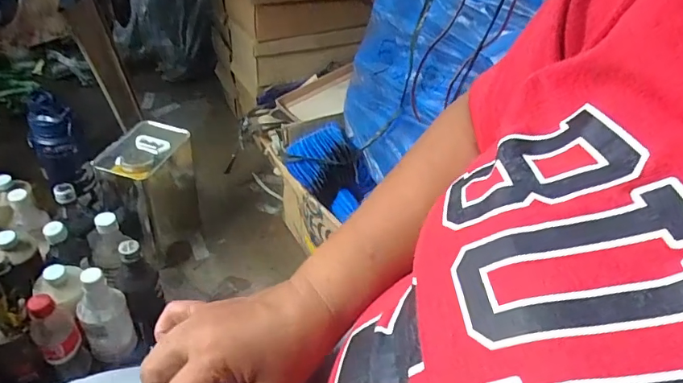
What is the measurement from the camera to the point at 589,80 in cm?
18.9

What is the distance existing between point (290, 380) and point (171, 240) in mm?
749

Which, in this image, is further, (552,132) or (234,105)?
(234,105)

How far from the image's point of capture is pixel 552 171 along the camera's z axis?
18.6cm

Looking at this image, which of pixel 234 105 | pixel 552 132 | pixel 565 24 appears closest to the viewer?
pixel 552 132

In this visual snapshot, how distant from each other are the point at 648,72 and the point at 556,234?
6.5 cm

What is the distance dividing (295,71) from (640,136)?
1.015 meters

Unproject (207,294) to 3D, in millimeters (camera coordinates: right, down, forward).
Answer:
(-253, 196, 910)

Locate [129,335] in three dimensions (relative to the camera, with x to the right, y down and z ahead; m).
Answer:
(-0.325, 0.220, 0.737)

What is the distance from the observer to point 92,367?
0.768 meters

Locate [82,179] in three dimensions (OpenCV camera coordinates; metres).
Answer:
(-0.477, -0.023, 0.888)

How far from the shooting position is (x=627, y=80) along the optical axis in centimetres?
17.3

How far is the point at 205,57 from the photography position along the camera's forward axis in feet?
4.867

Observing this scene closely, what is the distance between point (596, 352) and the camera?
5.58 inches

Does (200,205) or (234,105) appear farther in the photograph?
(234,105)

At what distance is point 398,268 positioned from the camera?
0.316 metres

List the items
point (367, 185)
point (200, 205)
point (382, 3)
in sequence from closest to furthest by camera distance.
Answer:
point (382, 3) < point (367, 185) < point (200, 205)

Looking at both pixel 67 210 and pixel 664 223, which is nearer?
pixel 664 223

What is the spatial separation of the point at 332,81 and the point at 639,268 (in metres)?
1.000

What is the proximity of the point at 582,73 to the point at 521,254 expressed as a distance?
8.0cm

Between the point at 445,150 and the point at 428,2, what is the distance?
0.380 metres

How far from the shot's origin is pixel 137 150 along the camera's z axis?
2.738ft

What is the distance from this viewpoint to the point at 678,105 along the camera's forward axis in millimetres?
159
